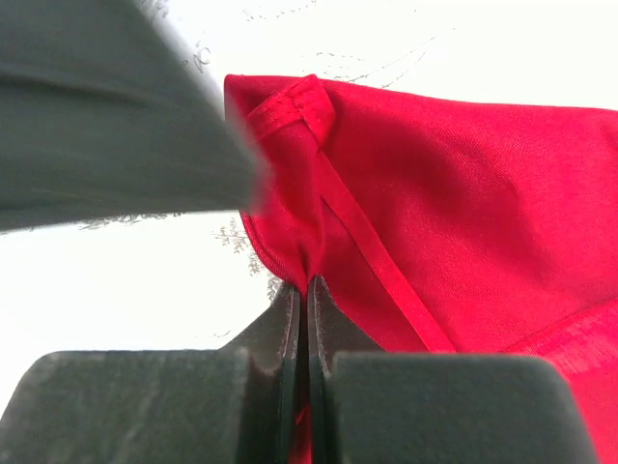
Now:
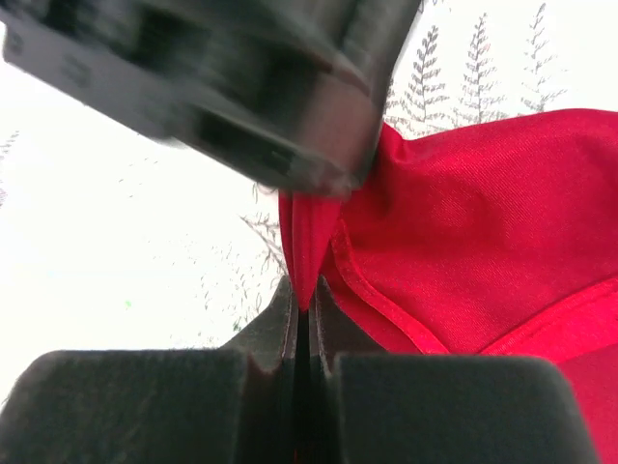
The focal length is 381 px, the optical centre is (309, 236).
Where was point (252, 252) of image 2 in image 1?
hidden
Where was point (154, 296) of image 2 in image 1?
hidden
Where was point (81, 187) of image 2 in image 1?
[37, 295]
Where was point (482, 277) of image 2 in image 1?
hidden
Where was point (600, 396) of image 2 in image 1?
out of view
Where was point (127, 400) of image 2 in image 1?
on the gripper
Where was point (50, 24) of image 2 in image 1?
out of view
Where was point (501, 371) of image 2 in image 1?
on the gripper
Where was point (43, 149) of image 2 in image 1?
[4, 262]
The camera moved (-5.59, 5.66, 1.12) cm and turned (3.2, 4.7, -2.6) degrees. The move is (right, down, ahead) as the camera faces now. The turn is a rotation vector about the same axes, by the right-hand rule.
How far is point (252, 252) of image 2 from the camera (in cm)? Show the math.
Same point in image 1: hidden, so can't triangulate
Depth ≈ 15.9 cm
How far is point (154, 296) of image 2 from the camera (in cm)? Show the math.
Same point in image 1: hidden, so can't triangulate
Depth ≈ 16.9 cm
